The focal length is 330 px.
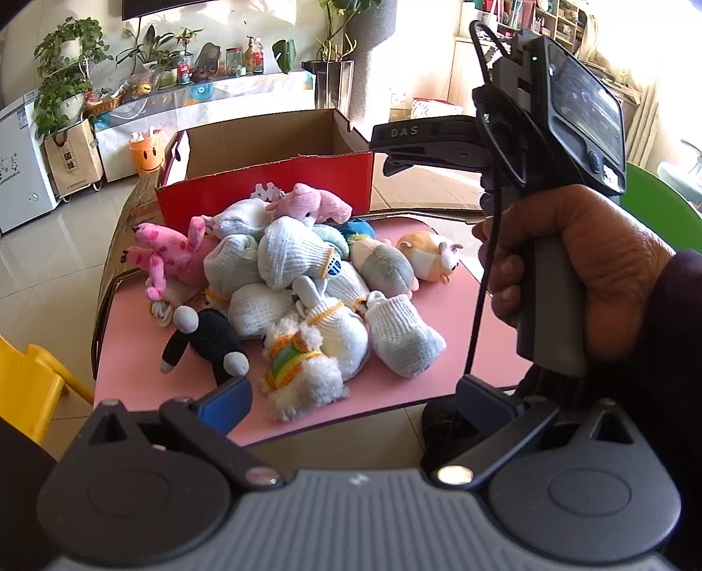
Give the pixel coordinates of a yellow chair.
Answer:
[30, 386]

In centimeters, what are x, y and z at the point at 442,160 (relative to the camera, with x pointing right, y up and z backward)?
(5.6, 9.5, -19.9)

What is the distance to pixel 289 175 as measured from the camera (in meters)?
0.417

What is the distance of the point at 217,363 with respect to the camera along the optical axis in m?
0.327

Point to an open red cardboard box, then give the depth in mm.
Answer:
(263, 180), 409 mm

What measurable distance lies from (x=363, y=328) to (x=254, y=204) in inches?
8.14

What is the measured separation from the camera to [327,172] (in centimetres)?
43.3

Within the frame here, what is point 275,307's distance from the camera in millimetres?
372

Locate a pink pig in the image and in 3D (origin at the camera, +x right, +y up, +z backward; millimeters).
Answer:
(313,202), at (-54, 122, -381)

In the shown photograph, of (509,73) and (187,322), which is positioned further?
(187,322)

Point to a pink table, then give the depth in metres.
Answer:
(430, 373), 0.373 metres

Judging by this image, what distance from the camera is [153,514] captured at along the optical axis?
4.1cm

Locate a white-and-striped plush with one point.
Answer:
(302, 369)

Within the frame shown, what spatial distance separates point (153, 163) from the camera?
125.4 centimetres

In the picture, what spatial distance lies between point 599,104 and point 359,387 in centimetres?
34.3

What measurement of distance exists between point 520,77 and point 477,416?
15.9cm

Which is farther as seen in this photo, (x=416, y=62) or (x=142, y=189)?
(x=416, y=62)

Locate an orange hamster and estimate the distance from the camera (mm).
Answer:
(432, 254), 442 mm

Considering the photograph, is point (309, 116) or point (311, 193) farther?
point (309, 116)

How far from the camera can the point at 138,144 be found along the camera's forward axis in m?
1.160

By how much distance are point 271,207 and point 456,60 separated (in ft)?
7.039

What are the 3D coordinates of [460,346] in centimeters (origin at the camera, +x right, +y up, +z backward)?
(13.0, -5.6, -40.3)

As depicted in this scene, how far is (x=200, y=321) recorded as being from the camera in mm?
313
